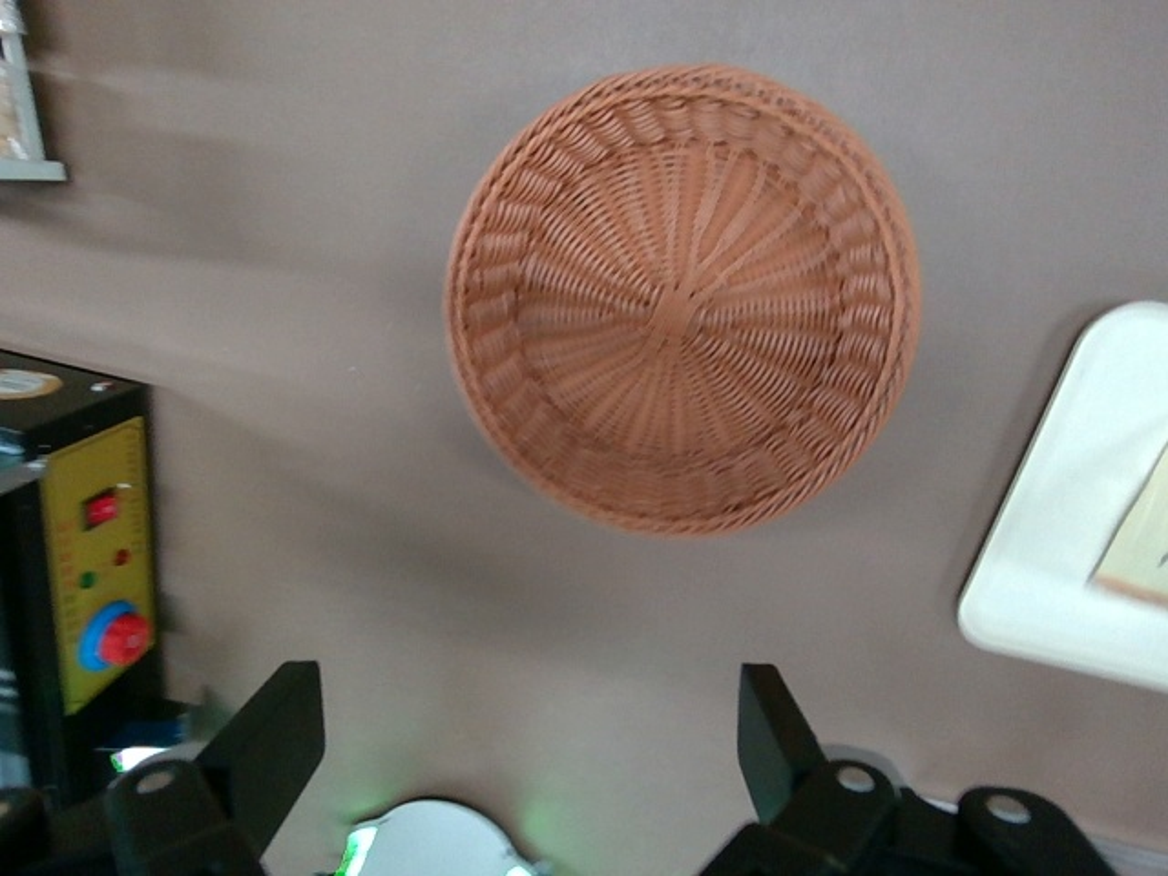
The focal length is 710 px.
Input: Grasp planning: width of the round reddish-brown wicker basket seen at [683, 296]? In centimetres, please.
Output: Around 29 cm across.
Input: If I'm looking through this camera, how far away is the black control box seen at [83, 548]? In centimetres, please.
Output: Estimated at 53 cm.
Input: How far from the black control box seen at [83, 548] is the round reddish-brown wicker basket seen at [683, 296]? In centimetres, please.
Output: Best guess: 49 cm.
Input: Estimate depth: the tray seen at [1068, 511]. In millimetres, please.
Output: 500 mm.
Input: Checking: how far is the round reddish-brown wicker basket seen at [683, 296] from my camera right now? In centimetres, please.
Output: Estimated at 47 cm.
